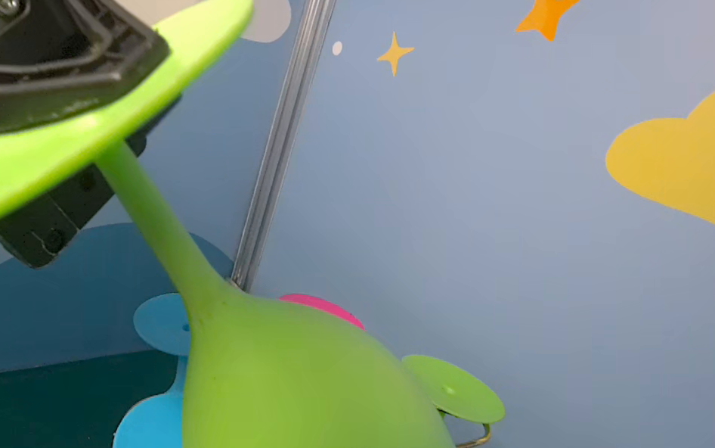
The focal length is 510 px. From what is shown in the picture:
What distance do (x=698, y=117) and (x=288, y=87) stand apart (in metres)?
0.55

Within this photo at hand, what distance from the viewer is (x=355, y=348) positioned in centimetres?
13.4

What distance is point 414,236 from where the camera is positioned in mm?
728

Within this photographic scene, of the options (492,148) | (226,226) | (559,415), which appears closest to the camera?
(559,415)

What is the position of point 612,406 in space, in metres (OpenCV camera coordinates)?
(0.251, 0.177, 0.572)

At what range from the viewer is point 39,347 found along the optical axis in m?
0.73

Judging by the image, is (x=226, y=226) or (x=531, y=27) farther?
(x=226, y=226)

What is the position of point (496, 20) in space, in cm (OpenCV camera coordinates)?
(15.3, -22.2, 66.0)

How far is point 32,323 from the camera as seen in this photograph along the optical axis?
709 millimetres

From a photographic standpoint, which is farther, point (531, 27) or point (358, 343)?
point (531, 27)

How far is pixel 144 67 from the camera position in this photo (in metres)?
0.10

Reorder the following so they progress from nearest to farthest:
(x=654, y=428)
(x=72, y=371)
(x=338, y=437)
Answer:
(x=338, y=437) → (x=654, y=428) → (x=72, y=371)

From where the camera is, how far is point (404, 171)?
0.74 meters

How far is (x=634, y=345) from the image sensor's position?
56.1 centimetres

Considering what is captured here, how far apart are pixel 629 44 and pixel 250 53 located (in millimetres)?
495

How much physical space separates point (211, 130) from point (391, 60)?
292 millimetres

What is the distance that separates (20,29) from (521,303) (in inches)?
23.39

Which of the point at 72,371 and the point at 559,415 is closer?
the point at 559,415

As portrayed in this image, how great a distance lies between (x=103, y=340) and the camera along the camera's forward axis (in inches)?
31.84

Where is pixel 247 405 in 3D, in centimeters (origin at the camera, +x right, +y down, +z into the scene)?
(-2.6, 4.0, 11.5)

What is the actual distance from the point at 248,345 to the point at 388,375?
4.0cm

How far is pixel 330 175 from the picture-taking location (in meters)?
0.83

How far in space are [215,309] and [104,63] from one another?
0.06 meters
